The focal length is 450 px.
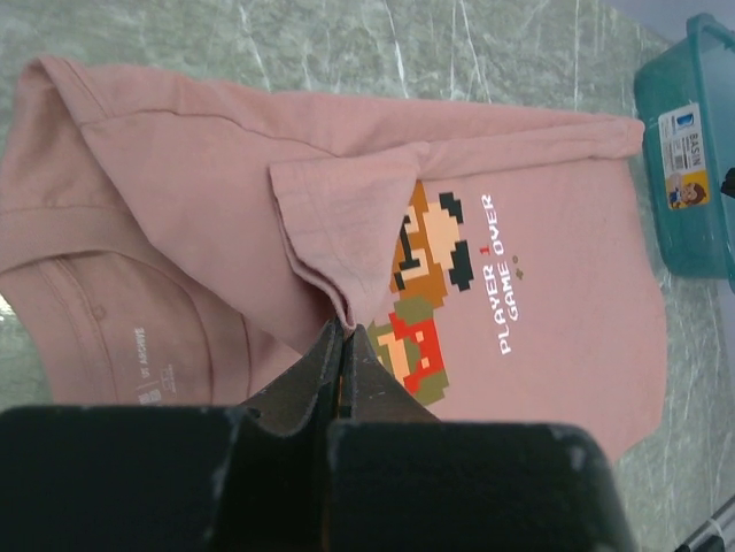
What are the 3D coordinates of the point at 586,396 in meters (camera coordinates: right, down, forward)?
(0.228, 0.121, 0.461)

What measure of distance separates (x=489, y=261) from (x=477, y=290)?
3.1cm

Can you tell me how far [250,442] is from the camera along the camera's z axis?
40mm

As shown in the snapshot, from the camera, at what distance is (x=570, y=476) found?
3.1 cm

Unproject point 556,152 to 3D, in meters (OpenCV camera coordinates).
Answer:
(0.201, -0.134, 0.472)

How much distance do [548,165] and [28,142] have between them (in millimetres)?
440

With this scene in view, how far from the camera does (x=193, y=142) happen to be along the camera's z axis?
0.761ft

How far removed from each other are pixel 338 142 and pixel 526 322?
0.798 ft

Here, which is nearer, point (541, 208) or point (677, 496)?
point (541, 208)

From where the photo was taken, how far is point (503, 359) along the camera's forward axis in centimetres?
39.2

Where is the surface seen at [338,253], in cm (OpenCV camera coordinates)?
(-1.4, -1.3, 23.4)

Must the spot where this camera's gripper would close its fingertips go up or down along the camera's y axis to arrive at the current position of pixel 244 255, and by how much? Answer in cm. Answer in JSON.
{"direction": "up", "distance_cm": 2.9}

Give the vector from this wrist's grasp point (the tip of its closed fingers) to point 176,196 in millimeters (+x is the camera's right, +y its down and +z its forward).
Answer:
(-87, -58, 71)

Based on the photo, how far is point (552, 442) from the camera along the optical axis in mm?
32

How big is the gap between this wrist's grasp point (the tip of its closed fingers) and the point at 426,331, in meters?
0.20

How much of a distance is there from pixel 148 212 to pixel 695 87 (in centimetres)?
63.9

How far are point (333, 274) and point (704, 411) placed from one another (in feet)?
2.23

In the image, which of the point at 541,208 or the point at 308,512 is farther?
the point at 541,208

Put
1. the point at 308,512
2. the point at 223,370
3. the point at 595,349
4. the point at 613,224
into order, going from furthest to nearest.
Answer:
the point at 613,224 → the point at 595,349 → the point at 223,370 → the point at 308,512

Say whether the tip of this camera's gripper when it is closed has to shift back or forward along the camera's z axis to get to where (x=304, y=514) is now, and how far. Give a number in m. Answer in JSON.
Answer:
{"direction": "back", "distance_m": 0.087}

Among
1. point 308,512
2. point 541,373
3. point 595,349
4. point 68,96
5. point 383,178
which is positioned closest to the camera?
point 308,512

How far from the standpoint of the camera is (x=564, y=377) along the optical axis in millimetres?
442

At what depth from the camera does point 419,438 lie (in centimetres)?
3.2

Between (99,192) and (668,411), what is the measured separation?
2.181 ft

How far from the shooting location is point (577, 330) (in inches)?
18.30

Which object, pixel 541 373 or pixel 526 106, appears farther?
pixel 526 106

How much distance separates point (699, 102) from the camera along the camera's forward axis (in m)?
0.54
